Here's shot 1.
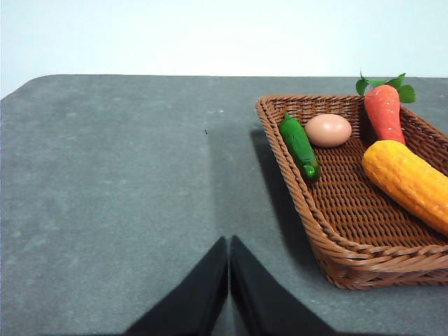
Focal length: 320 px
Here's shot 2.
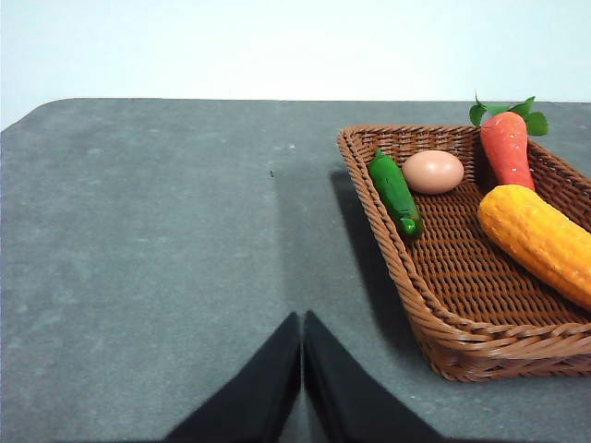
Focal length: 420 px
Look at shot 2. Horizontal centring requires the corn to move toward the left.
